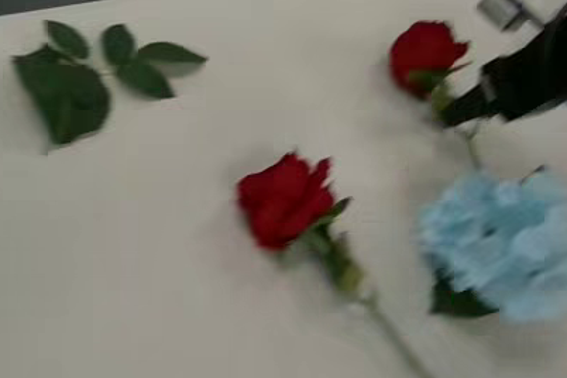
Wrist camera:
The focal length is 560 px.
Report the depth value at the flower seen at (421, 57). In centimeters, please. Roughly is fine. 63 cm
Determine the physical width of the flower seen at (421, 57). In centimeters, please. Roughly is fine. 9 cm
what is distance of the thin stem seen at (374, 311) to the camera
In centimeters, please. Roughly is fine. 48 cm
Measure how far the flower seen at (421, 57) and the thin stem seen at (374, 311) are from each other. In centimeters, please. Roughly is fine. 31 cm
